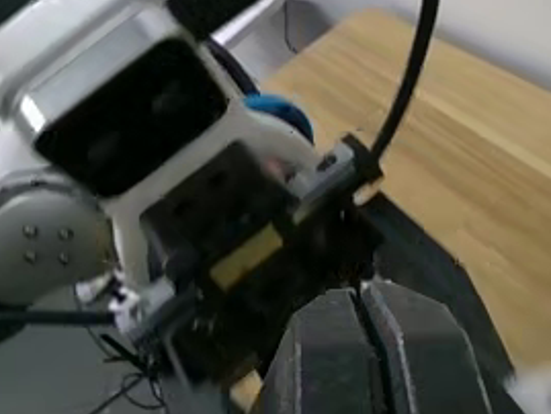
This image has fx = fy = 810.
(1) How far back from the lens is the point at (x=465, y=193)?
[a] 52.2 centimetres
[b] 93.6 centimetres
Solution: [a]
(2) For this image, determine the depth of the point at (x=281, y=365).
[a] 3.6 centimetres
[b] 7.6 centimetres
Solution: [b]
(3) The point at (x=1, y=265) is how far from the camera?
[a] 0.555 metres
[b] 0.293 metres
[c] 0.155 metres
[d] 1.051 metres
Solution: [b]
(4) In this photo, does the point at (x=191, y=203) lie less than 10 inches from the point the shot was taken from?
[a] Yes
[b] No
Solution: [a]
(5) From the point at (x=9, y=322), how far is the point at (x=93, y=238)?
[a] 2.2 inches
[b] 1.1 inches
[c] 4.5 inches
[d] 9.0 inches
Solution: [a]
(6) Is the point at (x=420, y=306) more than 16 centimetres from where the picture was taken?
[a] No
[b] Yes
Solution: [a]
